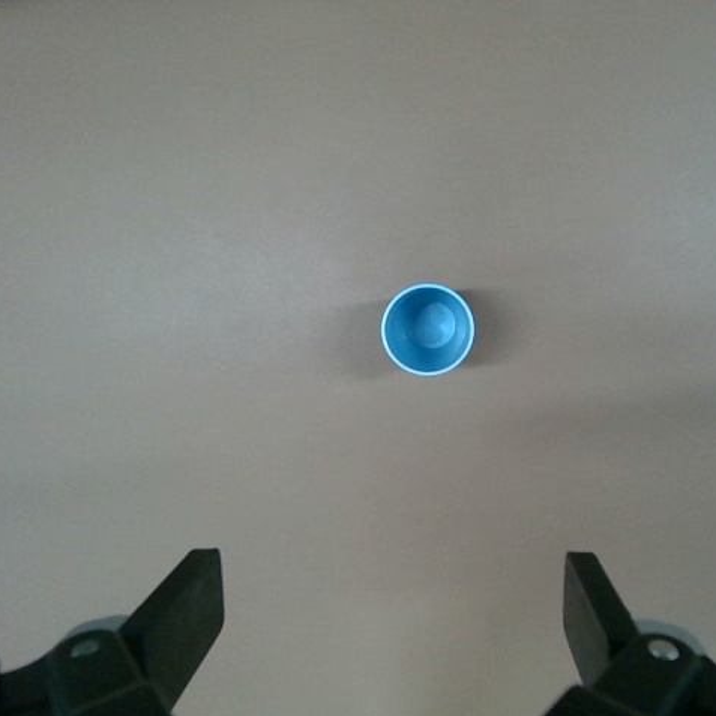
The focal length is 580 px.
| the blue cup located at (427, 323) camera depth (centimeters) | 58 |
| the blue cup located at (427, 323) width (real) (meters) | 0.09 |
